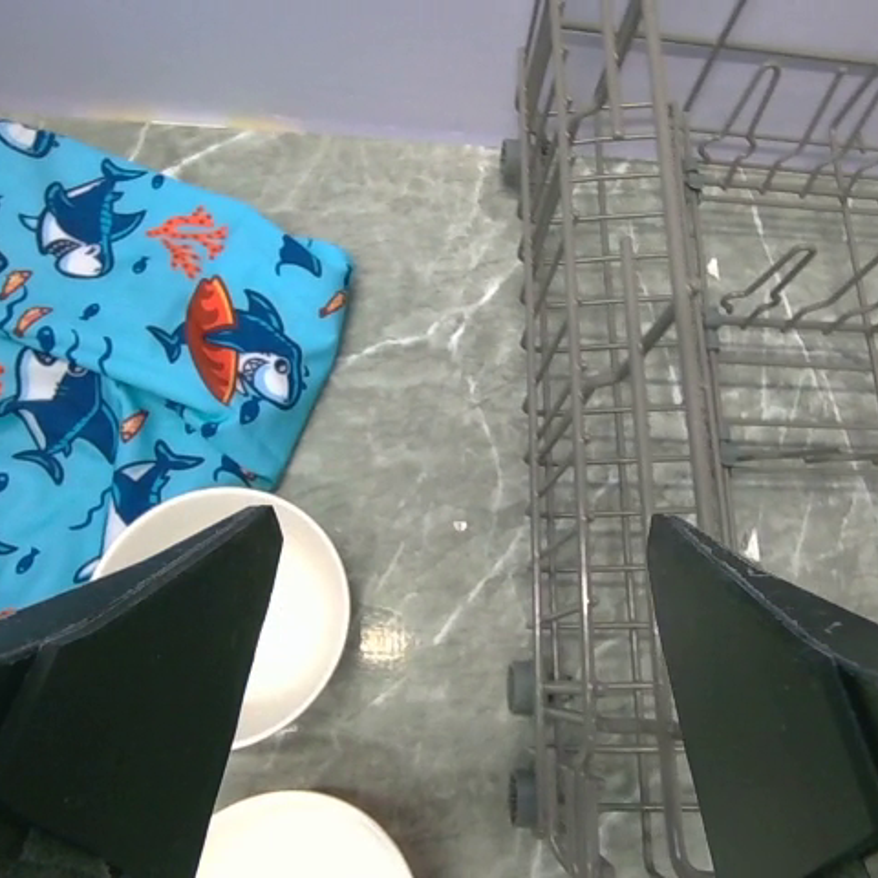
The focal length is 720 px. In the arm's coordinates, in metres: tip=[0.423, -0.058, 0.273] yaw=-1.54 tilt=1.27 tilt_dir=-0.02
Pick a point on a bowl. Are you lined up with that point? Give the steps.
Bowl: pixel (306, 622)
Going straight down, the gripper lands at: (412, 653)
Gap right in the image ≈ -0.055 m
Gap up in the image ≈ 0.012 m
Image right, in the arm's axes = (cos(yaw), sin(yaw)) = (cos(-1.54), sin(-1.54)) = (0.031, -1.000)
Image up, in the arm's axes = (-sin(yaw), cos(yaw)) = (1.000, 0.031)
Move = gap right × image right + gap up × image up = -0.055 × (0.031, -1.000) + 0.012 × (1.000, 0.031) = (0.010, 0.055) m
Goal = tip + move = (0.423, -0.058) + (0.010, 0.055) = (0.433, -0.003) m
Distance to move = √(0.010² + 0.055²) = 0.056 m
Lined up (within 0.02 m)? 0.056 ≥ 0.02, so no
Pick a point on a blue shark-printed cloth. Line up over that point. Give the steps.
Blue shark-printed cloth: pixel (123, 337)
Going straight down, the gripper lands at: (412, 653)
Gap right in the image ≈ -0.159 m
Gap up in the image ≈ 0.146 m
Image right, in the arm's axes = (cos(yaw), sin(yaw)) = (cos(-1.54), sin(-1.54)) = (0.031, -1.000)
Image up, in the arm's axes = (-sin(yaw), cos(yaw)) = (1.000, 0.031)
Move = gap right × image right + gap up × image up = -0.159 × (0.031, -1.000) + 0.146 × (1.000, 0.031) = (0.141, 0.164) m
Goal = tip + move = (0.423, -0.058) + (0.141, 0.164) = (0.564, 0.106) m
Distance to move = √(0.141² + 0.164²) = 0.216 m
Already lined up (within 0.02 m)? 0.216 ≥ 0.02, so no
